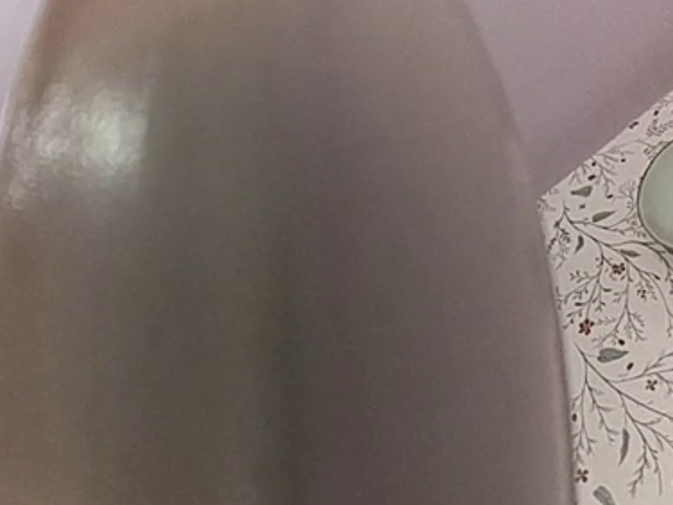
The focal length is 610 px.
Pixel (564, 298) is at a depth of 63 cm.
From the lens, pixel (566, 40) is about 73 cm away.
Between pixel (613, 450) and pixel (627, 285), the one more in the foreground is pixel (613, 450).
The distance between the camera and pixel (577, 339) comes out to 59 cm.
From the viewpoint of this photo, pixel (570, 282) is 64 cm away.
Pixel (607, 110) lies at roughly 78 cm from the camera.
